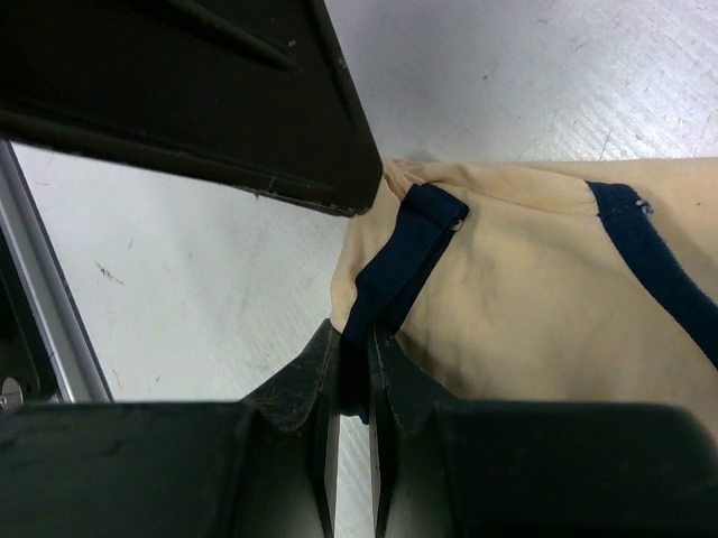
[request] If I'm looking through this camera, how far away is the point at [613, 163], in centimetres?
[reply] About 11.7 cm.
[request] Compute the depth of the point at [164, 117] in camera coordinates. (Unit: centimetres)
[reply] About 6.7 cm.
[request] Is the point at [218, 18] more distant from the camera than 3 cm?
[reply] Yes.
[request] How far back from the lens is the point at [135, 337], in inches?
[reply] About 9.1 in.
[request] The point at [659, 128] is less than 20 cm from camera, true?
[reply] Yes.
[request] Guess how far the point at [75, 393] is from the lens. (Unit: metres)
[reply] About 0.261 m.
